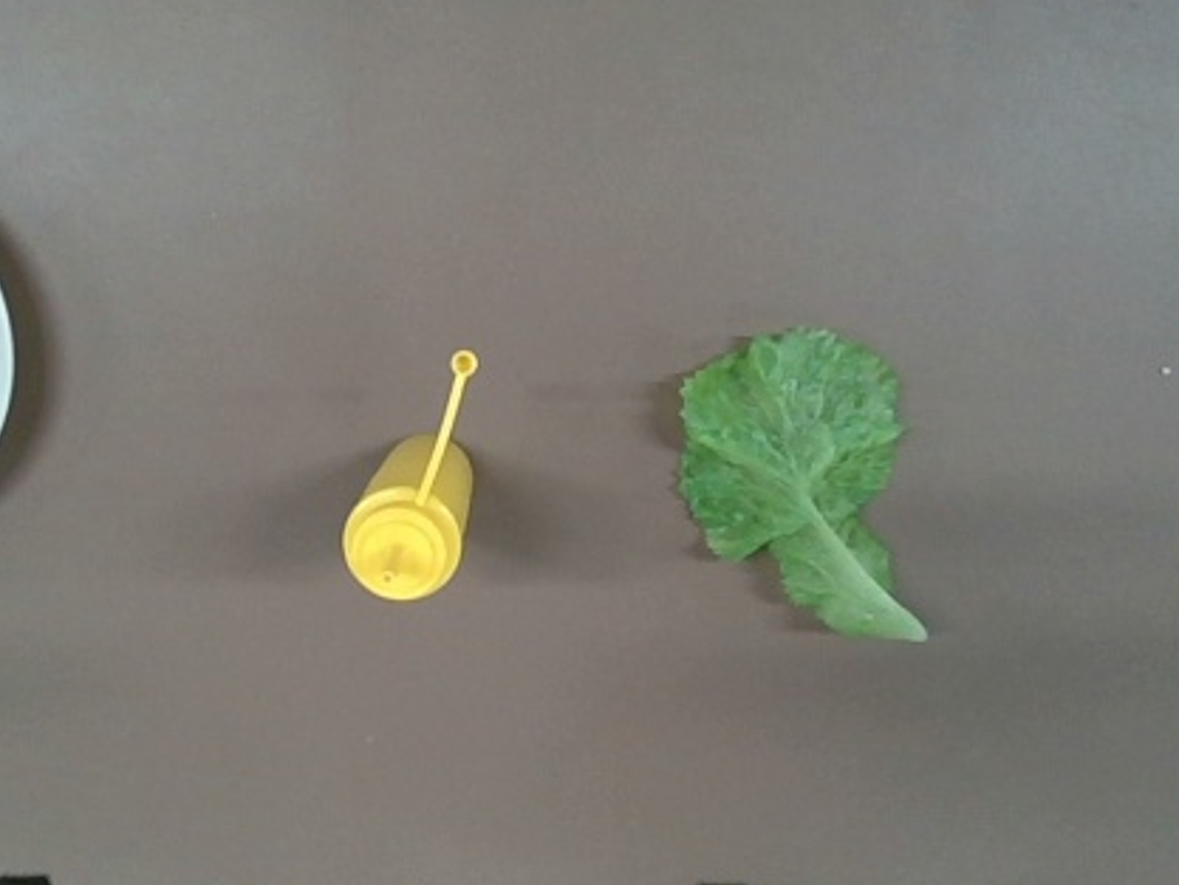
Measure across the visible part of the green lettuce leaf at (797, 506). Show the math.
True size ≈ 14.0 cm
Endpoints: (780, 333), (807, 606)
Apparent size = sqrt((807 - 780)^2 + (606 - 333)^2) = 274 px
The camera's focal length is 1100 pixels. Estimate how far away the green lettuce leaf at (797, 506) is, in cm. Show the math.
Depth = focal length * true size / apparent size = 1100 * 14.0 / 274 = 56.2 cm
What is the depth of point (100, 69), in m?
0.534
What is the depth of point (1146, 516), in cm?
56.5
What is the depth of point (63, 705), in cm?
61.5
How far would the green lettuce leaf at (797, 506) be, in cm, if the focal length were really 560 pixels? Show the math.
Depth = focal length * true size / apparent size = 560 * 14.0 / 274 = 28.6 cm
